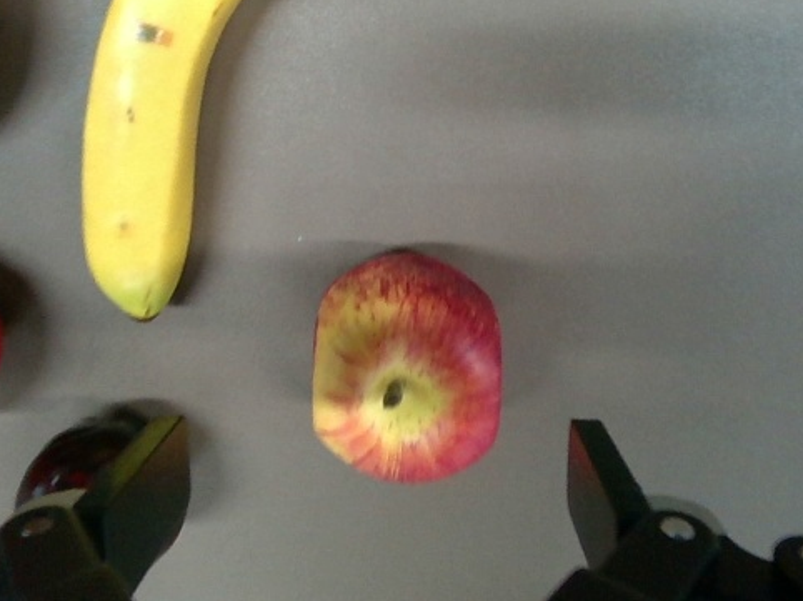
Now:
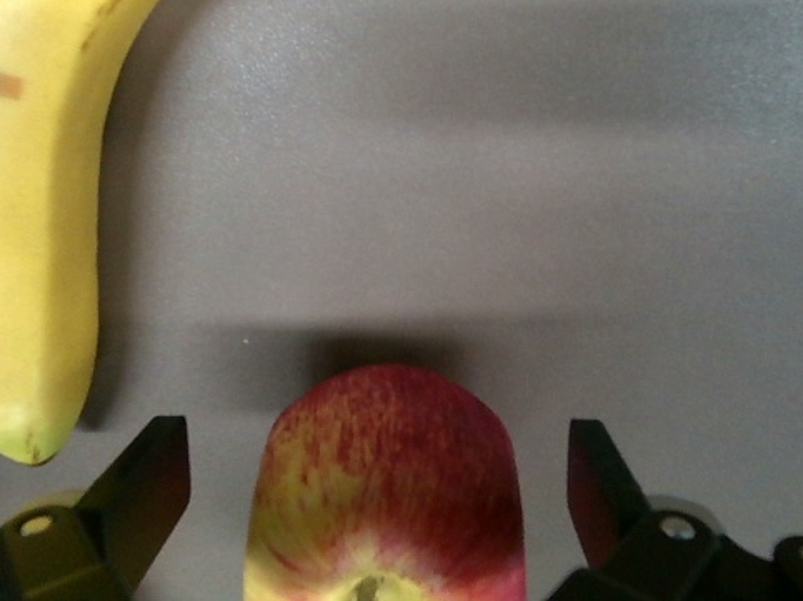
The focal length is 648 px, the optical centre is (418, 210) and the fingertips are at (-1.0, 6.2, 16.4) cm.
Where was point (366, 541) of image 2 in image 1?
[399, 345]
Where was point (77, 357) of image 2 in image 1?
[183, 239]
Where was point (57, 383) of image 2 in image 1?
[171, 254]
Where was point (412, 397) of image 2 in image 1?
[427, 268]
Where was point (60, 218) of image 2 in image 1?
[185, 134]
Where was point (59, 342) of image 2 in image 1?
[175, 224]
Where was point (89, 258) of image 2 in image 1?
[192, 169]
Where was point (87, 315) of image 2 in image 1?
[190, 210]
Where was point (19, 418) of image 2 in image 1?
[143, 278]
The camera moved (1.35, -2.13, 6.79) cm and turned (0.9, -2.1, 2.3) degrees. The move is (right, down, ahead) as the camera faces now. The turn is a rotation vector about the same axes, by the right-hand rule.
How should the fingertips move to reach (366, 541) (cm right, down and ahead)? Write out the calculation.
Match in image 1: (399, 345)
Lens distortion: small
With the camera's turn undone = (399, 345) rotated by (-0.9, 2.1, -2.3) degrees = (428, 356)
Parallax in y = 356 − 541 = -185 px
Pixels from centre = 356 − 210 = 146 px
Depth = (focal length × move down − pixels from centre × move ahead) / parallax = (648 × (-2.13) − 146 × 6.79) / (-185) = (-1380.24 − 991.34) / (-185) = -2371.58 / (-185) = 12.8 cm
Right of the camera = (x − centre x) × depth / focal length = (366 − 418) × 12.8 / 648 = -1.0 cm
Down from the camera = (y − centre y) × depth / focal length = (541 − 210) × 12.8 / 648 = 6.5 cm
Offset = (right, down, depth) − fingertips = (-1.0, 6.5, 12.8) − (-1.0, 6.2, 16.4) = (0.0, 0.3, -3.6) cm
Between the fingers? maybe
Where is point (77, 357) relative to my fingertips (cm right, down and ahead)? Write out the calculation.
Match in image 1: (183, 239)
Lens distortion: small
With the camera's turn undone = (183, 239) rotated by (-0.9, 2.1, -2.3) degrees = (211, 258)
Parallax in x = 211 − 77 = 134 px
Pixels from centre = 211 − 418 = -207 px
Depth = (focal length × move right − pixels from centre × move ahead) / parallax = (648 × 1.35 − (-207) × 6.79) / 134 = (874.8 − (-1405.53)) / 134 = 2280.33 / 134 = 17.0 cm
Right of the camera = (x − centre x) × depth / focal length = (77 − 418) × 17.0 / 648 = -8.9 cm
Down from the camera = (y − centre y) × depth / focal length = (357 − 210) × 17.0 / 648 = 3.9 cm
Offset = (right, down, depth) − fingertips = (-8.9, 3.9, 17.0) − (-1.0, 6.2, 16.4) = (-7.9, -2.3, 0.6) cm
Between the fingers? no
